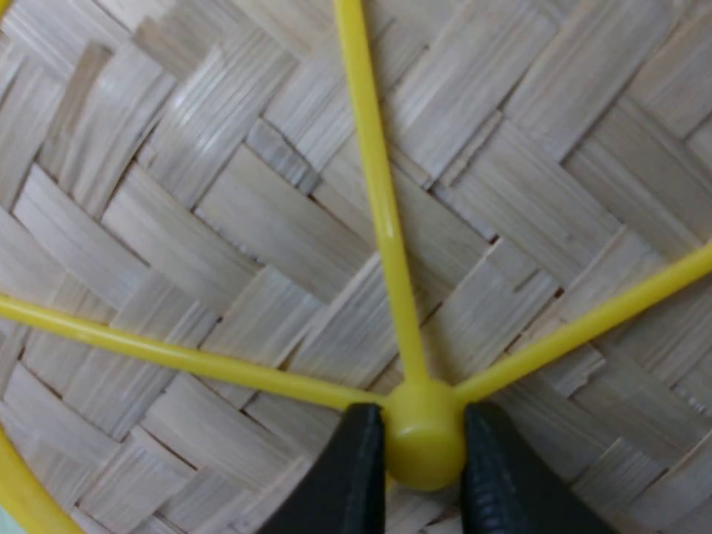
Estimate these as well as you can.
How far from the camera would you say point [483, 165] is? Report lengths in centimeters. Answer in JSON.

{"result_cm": 11.3}

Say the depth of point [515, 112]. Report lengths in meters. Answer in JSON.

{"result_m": 0.112}

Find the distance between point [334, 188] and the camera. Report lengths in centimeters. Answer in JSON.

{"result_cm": 11.9}

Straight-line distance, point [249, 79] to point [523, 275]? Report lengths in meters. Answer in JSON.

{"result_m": 0.057}

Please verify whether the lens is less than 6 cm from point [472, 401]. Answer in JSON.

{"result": false}

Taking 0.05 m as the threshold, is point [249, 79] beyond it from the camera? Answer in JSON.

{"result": true}

